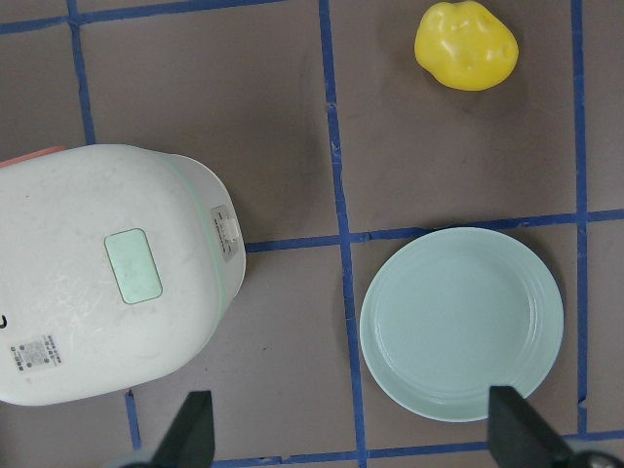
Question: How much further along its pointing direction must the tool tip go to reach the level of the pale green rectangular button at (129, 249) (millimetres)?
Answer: 123 mm along the approach axis.

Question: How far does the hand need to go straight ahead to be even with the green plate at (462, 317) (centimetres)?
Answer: Looks like 29.9 cm.

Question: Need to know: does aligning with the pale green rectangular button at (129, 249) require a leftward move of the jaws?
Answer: Yes

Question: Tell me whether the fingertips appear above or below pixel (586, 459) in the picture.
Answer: The fingertips appear above pixel (586, 459) in the picture.

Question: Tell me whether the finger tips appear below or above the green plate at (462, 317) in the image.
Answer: In the image, the finger tips are below the green plate at (462, 317).

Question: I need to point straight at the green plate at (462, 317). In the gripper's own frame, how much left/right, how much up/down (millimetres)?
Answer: Go 139 mm to the right and 55 mm down.

